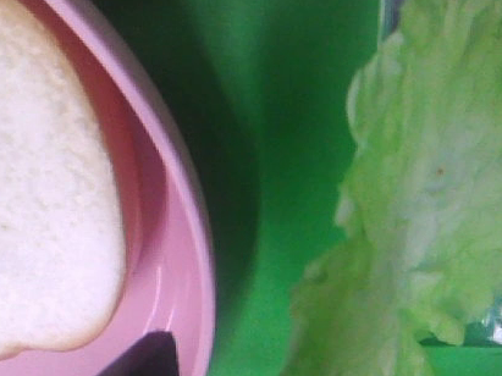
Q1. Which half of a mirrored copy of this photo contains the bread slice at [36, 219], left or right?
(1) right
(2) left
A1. (1) right

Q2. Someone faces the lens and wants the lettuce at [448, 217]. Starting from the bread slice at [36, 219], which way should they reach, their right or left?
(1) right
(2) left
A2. (2) left

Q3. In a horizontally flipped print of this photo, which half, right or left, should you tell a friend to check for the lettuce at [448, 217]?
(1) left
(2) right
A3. (1) left

